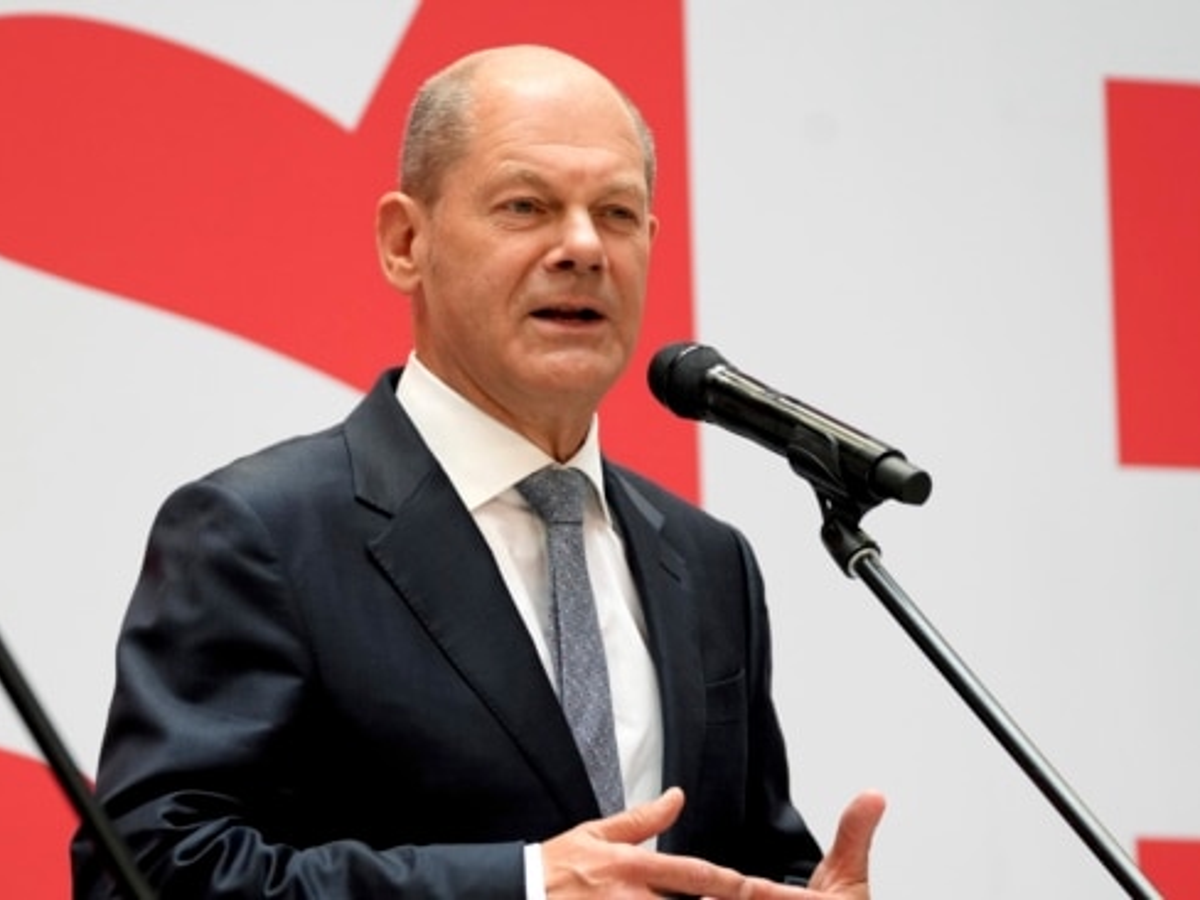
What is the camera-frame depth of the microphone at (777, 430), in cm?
434.4
